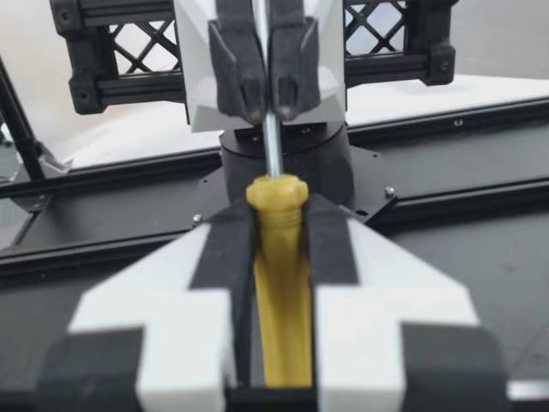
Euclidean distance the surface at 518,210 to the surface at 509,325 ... 15.7 cm
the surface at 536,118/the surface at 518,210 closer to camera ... the surface at 518,210
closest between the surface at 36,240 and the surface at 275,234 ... the surface at 275,234
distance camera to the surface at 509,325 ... 40.7 cm
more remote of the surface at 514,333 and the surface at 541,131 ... the surface at 541,131
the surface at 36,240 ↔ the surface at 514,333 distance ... 48.7 cm
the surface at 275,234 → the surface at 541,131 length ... 62.2 cm
